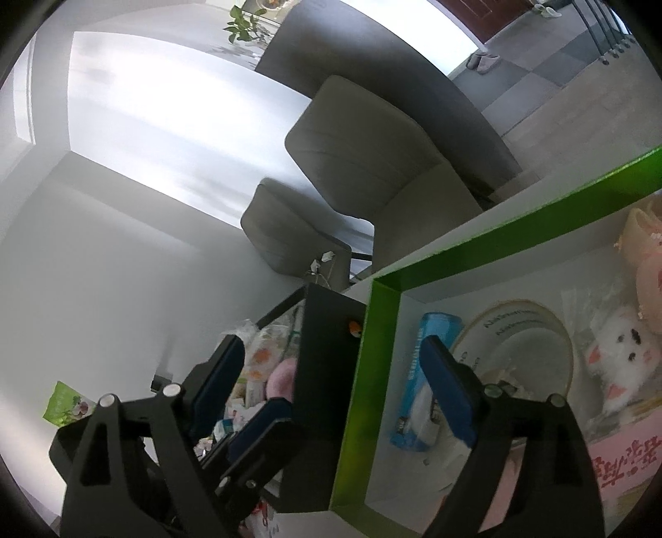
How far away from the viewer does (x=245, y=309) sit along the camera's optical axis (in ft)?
3.994

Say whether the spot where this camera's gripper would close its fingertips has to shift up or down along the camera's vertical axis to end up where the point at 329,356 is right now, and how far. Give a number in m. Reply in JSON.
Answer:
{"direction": "down", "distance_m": 0.034}

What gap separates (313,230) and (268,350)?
923mm

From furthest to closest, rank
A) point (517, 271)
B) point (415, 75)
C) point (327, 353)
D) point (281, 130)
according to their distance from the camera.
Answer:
point (281, 130), point (415, 75), point (327, 353), point (517, 271)

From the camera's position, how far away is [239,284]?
1.256m

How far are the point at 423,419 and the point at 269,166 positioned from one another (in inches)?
43.60

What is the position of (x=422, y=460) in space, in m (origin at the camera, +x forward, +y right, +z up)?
(0.149, 0.070, -0.150)

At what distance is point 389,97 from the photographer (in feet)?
2.444

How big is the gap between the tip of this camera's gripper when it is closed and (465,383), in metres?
0.072

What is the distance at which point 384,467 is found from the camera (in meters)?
0.160

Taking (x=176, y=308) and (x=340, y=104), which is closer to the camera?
(x=340, y=104)

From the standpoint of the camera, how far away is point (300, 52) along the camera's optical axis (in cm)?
62.6

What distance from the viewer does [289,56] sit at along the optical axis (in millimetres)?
638

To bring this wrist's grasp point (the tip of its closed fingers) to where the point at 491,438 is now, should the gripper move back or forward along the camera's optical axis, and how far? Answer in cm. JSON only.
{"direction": "back", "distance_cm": 8.1}

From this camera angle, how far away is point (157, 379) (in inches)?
31.91

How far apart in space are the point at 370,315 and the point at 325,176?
2.604 feet

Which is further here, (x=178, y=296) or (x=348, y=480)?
(x=178, y=296)

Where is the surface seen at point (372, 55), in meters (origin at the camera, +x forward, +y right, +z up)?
(0.619, 0.131, 0.714)

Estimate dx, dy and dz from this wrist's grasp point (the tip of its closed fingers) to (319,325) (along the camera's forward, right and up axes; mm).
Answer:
(77, -13, -9)

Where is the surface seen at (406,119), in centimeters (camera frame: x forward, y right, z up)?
(67.5, 22.8, 46.7)

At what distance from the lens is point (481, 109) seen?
123.8 centimetres

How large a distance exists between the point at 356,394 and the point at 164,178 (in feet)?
4.669

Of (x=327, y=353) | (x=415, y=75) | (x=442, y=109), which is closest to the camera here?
(x=327, y=353)

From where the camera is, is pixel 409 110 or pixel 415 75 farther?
pixel 409 110

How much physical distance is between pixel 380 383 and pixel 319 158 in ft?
2.760

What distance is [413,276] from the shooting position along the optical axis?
0.630ft

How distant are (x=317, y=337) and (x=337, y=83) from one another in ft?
2.683
